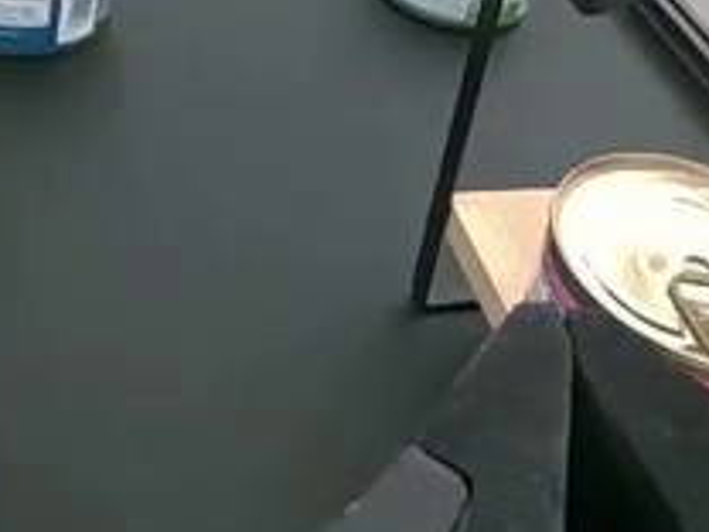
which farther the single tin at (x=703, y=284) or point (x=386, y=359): Point (x=386, y=359).
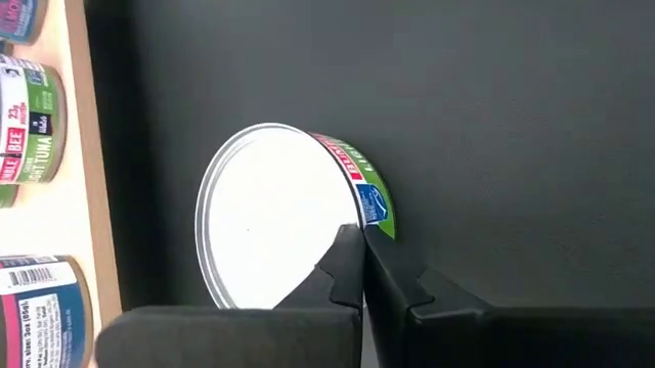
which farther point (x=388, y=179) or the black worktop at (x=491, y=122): Point (x=388, y=179).
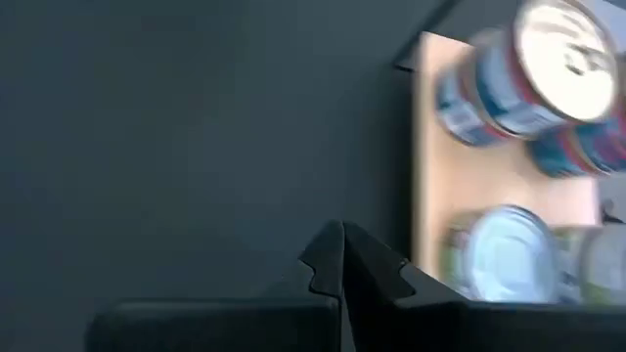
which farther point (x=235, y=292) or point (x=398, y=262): Point (x=235, y=292).
